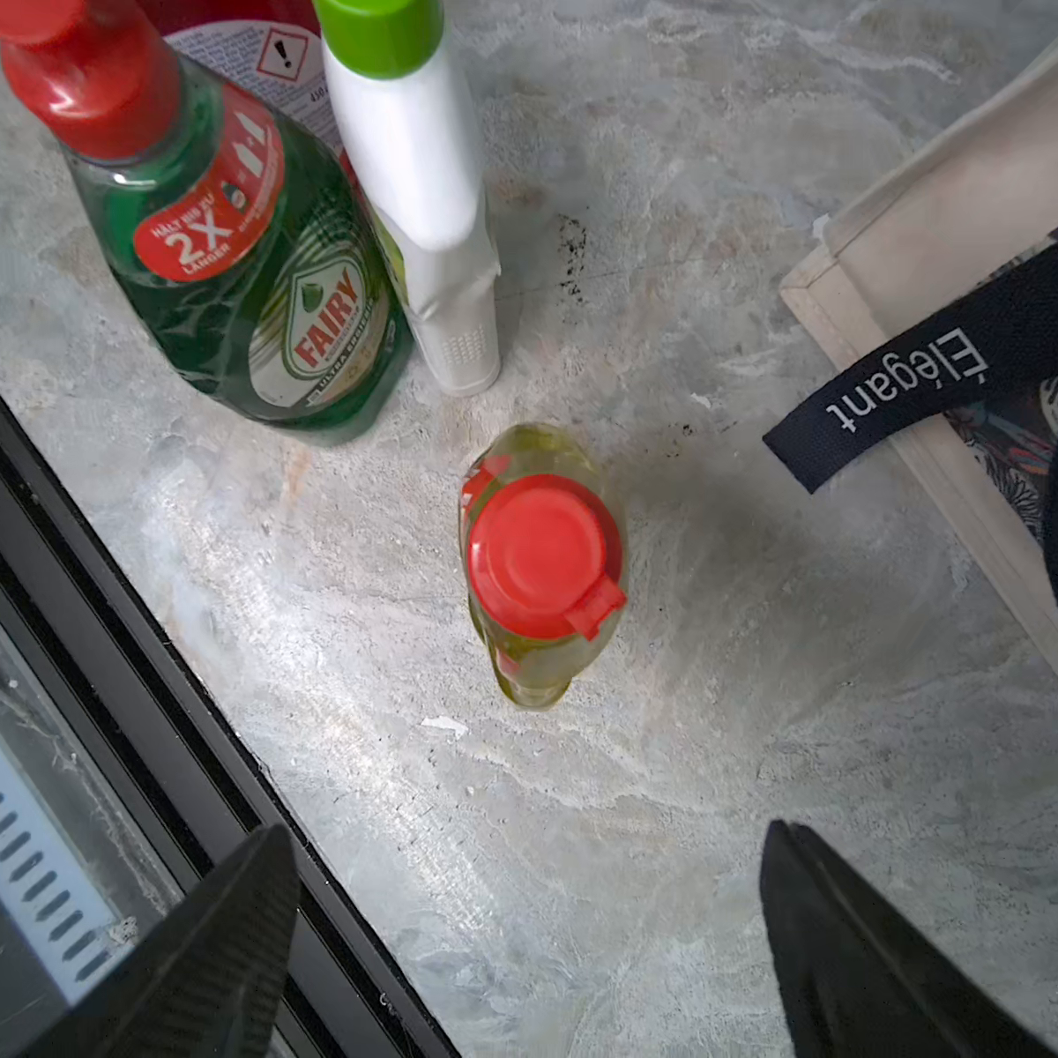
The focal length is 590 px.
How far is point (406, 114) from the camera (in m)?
0.15
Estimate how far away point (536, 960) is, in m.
0.29
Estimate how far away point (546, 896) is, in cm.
29.6
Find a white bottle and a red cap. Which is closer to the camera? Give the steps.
White bottle: pixel (398, 85), depth ≈ 14.8 cm
Red cap: pixel (86, 60), depth ≈ 11.4 cm
Comparison: 11.4 < 14.8
Closer to the camera: red cap
